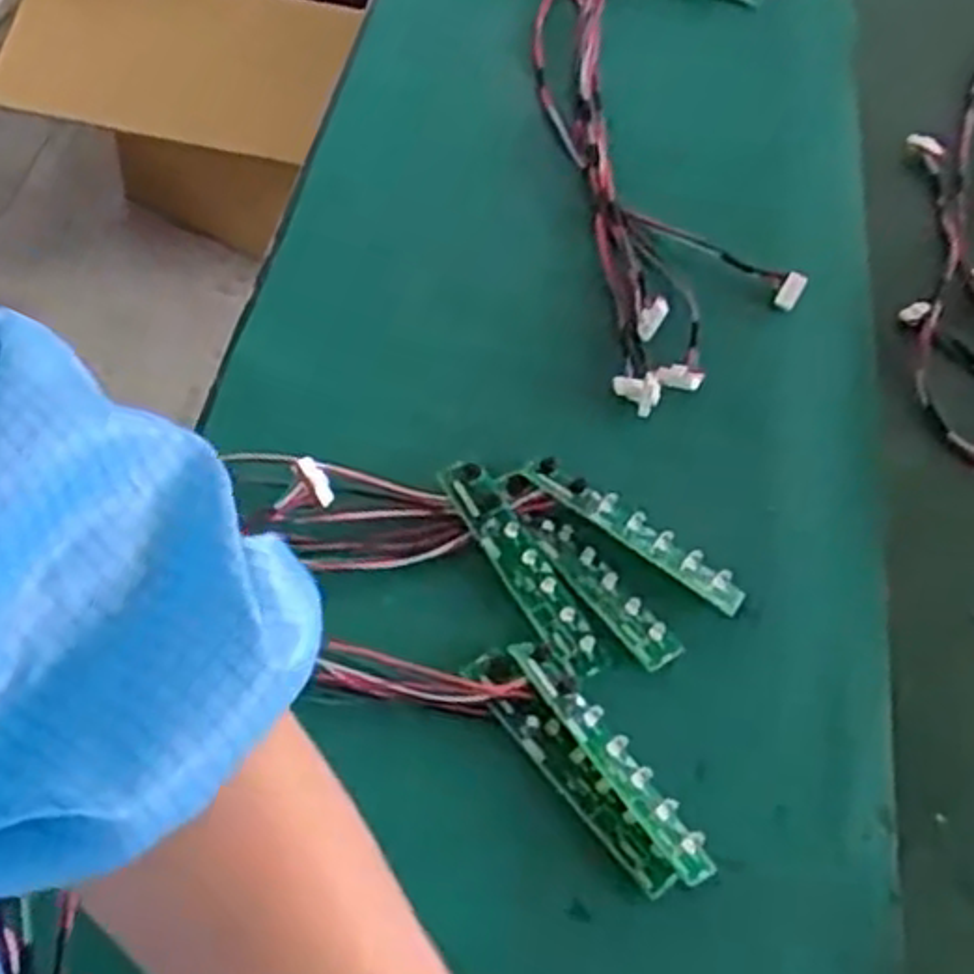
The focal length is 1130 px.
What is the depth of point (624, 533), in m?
0.547
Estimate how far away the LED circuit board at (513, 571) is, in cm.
53.3
